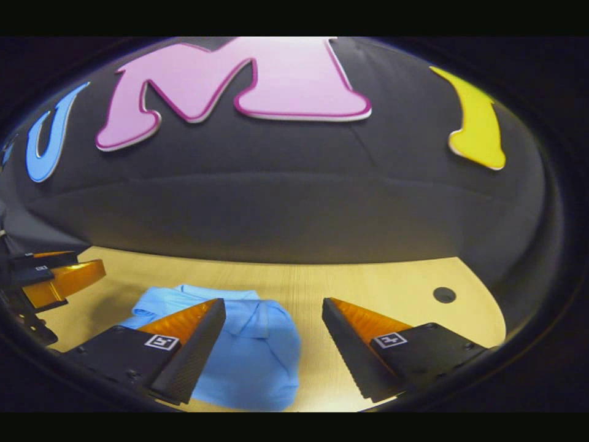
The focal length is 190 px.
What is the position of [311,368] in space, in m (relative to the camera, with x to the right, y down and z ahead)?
(0.032, 0.210, 0.160)

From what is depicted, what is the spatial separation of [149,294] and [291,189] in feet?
1.082

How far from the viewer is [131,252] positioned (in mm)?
368

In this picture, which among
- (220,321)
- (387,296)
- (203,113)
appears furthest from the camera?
(387,296)

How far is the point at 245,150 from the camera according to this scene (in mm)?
208

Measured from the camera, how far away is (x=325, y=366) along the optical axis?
16.1 cm

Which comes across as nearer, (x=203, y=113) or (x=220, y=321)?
(x=220, y=321)

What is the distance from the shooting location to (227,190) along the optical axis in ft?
0.825

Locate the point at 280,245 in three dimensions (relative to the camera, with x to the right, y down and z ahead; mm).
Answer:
(-26, 50, 339)

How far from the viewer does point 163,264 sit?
34.5cm

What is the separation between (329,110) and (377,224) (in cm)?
22.6

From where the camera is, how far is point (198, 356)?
0.201 feet

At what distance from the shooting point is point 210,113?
162mm

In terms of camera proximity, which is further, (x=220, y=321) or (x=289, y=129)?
(x=289, y=129)

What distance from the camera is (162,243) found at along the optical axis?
1.094ft

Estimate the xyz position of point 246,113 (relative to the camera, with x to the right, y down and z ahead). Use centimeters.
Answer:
(-4.8, -14.1, 16.9)

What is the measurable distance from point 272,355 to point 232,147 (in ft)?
1.025

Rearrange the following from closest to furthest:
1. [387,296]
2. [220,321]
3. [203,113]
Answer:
[220,321], [203,113], [387,296]

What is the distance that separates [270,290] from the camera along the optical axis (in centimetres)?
31.5

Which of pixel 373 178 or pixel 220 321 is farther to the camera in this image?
pixel 373 178

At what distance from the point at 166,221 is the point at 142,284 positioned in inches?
7.01

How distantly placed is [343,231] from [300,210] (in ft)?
0.297

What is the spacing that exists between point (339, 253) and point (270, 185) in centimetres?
20.8
